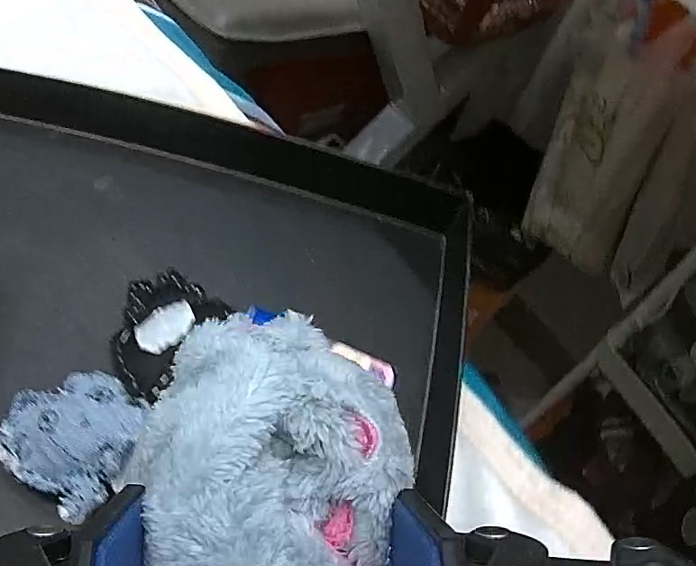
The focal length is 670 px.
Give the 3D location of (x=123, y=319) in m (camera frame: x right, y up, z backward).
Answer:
(-0.102, -0.016, -0.294)

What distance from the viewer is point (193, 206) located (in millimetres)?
344

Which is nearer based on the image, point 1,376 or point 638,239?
point 1,376

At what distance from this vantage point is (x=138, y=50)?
0.408m

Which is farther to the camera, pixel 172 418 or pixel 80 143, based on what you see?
pixel 80 143

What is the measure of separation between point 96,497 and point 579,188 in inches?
20.30

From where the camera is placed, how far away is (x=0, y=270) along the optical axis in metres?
0.292

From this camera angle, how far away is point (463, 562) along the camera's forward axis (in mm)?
94

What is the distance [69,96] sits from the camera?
337 mm

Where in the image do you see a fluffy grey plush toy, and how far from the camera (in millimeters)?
(280,493), 122 millimeters

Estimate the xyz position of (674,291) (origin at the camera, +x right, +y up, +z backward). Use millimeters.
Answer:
(302, -3, -567)

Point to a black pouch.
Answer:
(163, 331)

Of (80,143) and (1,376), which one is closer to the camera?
(1,376)

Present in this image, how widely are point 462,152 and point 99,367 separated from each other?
1.911ft

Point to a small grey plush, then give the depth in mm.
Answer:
(64,439), 234 mm

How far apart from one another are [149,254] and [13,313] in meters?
0.073

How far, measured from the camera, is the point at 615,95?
21.55 inches

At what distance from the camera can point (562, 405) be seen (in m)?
0.807

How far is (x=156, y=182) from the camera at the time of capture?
347 millimetres

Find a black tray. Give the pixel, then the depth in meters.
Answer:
[109, 178], 0.340 meters

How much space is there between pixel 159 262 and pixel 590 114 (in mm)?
431
